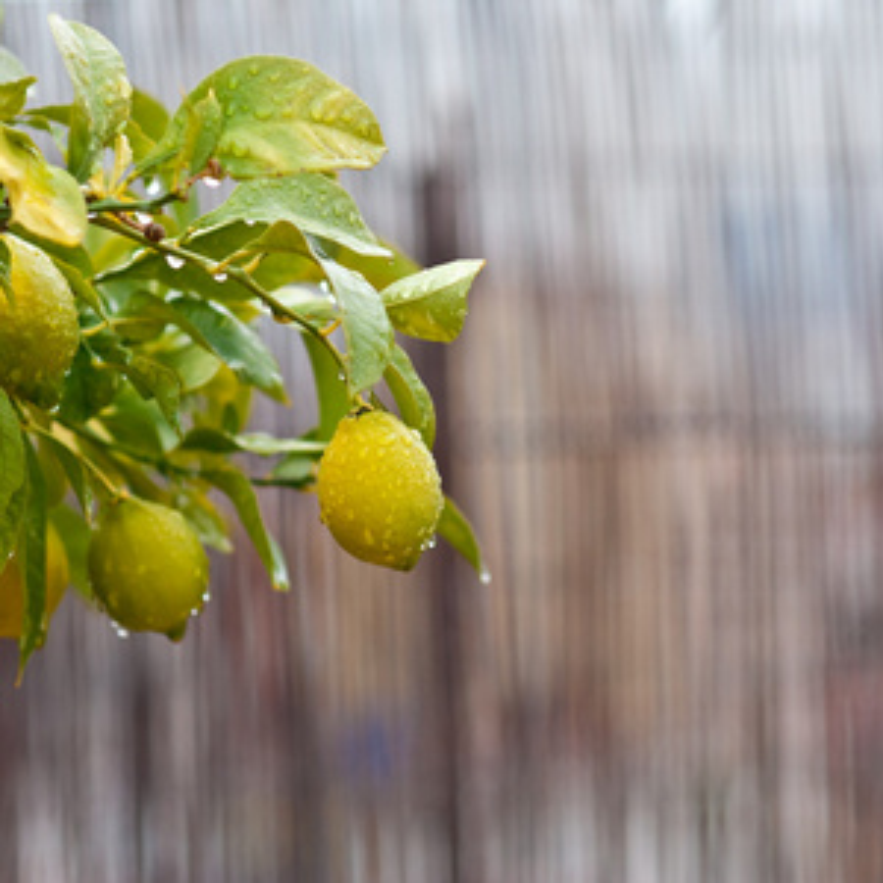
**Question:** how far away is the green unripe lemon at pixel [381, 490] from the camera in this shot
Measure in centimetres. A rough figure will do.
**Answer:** Approximately 110 centimetres

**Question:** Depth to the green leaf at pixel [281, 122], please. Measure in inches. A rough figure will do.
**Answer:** Approximately 46 inches

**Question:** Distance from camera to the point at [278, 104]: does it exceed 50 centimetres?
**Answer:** Yes

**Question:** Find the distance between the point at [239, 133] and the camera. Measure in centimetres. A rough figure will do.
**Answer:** Approximately 116 centimetres

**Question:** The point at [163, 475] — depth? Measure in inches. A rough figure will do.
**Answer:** Approximately 56 inches

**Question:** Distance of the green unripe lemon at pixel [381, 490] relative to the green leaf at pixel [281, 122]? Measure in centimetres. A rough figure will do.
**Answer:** Approximately 19 centimetres

